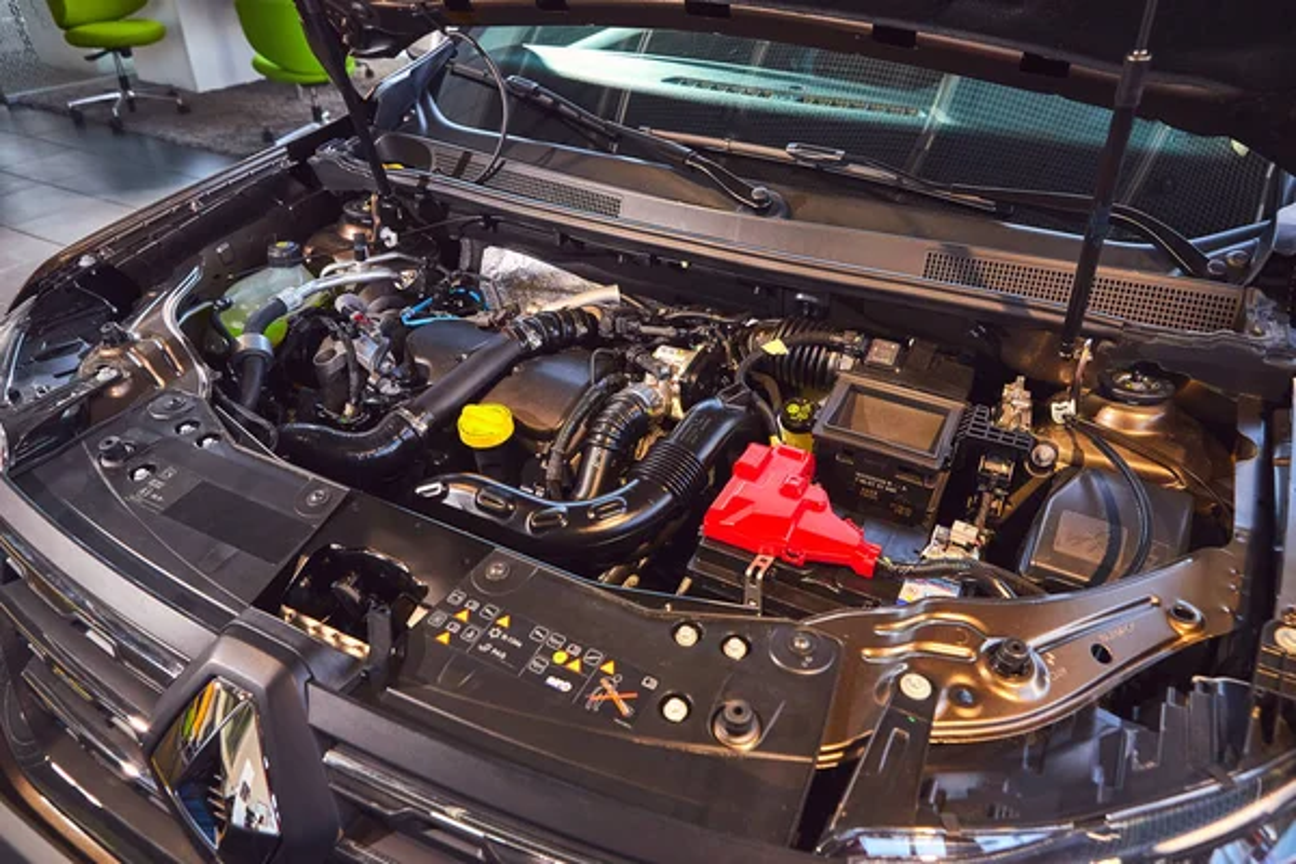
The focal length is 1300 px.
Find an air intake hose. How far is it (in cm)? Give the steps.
Location: (614, 508)
Endpoints: (441, 517), (757, 435)
Size in pixels = sqrt((757 - 441)**2 + (517 - 435)**2) = 326 px
True size ~ 40.5 cm
Depth = focal length * true size / size in pixels = 1300 * 40.5 / 326 = 161.5 cm
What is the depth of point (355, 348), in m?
1.95
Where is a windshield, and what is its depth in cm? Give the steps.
Location: (865, 117)
Endpoints: (463, 52), (1260, 182)
Size in pixels = sqrt((1260 - 463)**2 + (182 - 52)**2) = 808 px
True size ~ 124.2 cm
Depth = focal length * true size / size in pixels = 1300 * 124.2 / 808 = 199.8 cm
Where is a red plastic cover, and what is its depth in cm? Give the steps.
Location: (785, 513)
Endpoints: (729, 482), (875, 560)
Size in pixels = sqrt((875 - 729)**2 + (560 - 482)**2) = 166 px
True size ~ 19.6 cm
Depth = focal length * true size / size in pixels = 1300 * 19.6 / 166 = 153.5 cm
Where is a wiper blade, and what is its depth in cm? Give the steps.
Location: (962, 191)
Endpoints: (651, 130), (1208, 260)
Size in pixels = sqrt((1208 - 651)**2 + (260 - 130)**2) = 572 px
True size ~ 81.7 cm
Depth = focal length * true size / size in pixels = 1300 * 81.7 / 572 = 185.7 cm
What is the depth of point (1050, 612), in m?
1.38
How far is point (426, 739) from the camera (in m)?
1.31
